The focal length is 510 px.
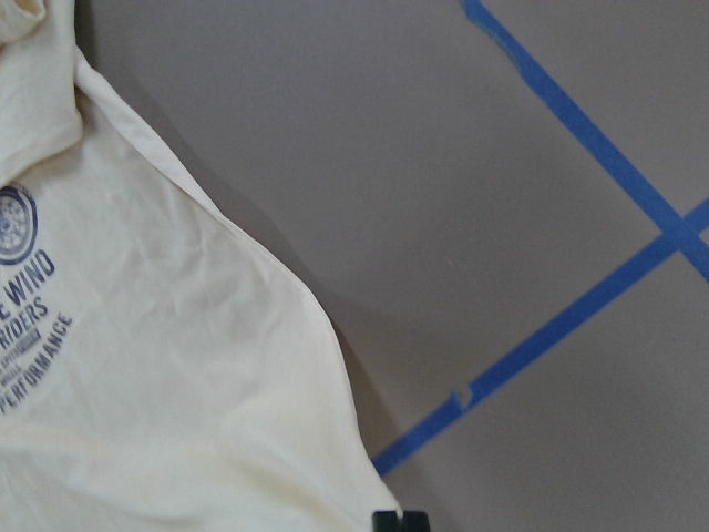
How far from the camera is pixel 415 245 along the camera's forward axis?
259 mm

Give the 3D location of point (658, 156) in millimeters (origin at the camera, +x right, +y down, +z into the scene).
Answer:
(137, -49, 232)

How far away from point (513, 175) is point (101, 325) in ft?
0.793

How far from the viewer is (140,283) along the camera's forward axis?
11.50 inches

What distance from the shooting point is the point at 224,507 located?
262 mm

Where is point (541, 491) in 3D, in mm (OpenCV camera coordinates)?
(89, 109, 245)

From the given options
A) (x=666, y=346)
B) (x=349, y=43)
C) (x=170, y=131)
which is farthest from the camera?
(x=170, y=131)

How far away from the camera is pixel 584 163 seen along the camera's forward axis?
0.240 m

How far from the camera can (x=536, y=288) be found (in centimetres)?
24.5

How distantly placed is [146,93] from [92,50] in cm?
4.7

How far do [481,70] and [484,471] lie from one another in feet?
0.645

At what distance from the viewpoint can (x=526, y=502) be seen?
0.247m

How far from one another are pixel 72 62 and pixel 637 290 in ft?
1.097

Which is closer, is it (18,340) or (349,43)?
(349,43)

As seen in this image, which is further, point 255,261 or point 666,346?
point 255,261

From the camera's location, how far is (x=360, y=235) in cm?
26.6

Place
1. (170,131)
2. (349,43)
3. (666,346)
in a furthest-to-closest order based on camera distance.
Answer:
(170,131), (349,43), (666,346)

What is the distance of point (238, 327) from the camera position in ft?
0.916

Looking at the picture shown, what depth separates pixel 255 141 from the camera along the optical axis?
0.915 feet

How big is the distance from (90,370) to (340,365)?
0.501ft

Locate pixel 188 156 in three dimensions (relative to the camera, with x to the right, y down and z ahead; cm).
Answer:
(-9.4, -6.0, 28.8)

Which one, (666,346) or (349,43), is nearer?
(666,346)

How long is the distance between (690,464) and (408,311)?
144mm
